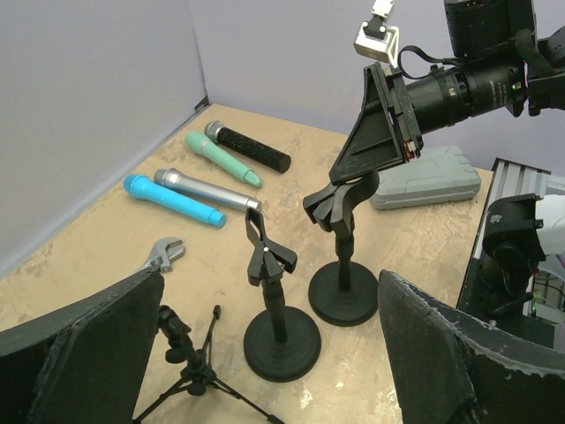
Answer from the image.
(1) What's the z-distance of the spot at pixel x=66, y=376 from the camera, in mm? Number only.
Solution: 82
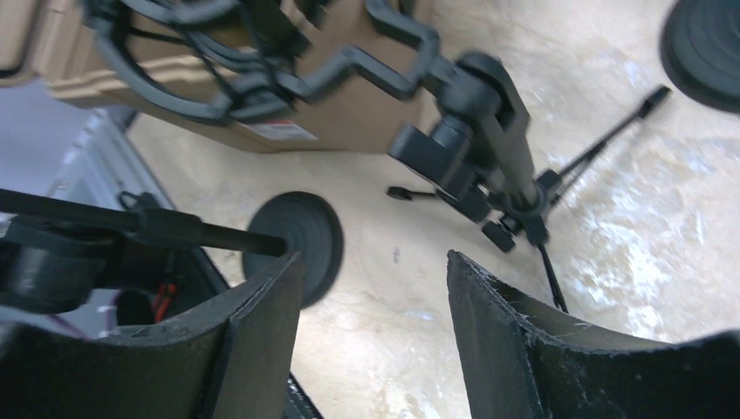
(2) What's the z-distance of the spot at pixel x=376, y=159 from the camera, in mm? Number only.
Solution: 334
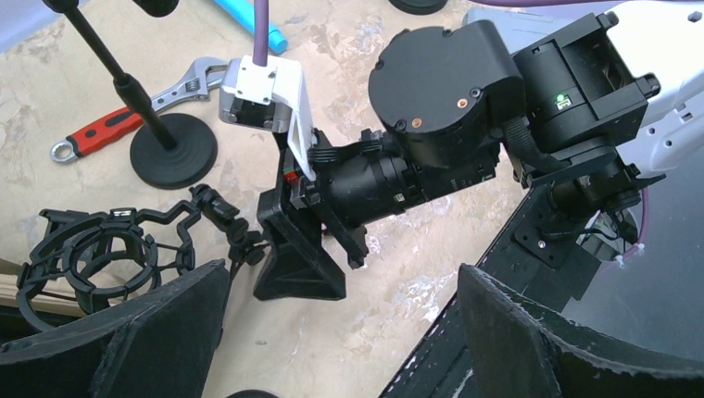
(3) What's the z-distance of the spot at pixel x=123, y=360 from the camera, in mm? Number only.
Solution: 80
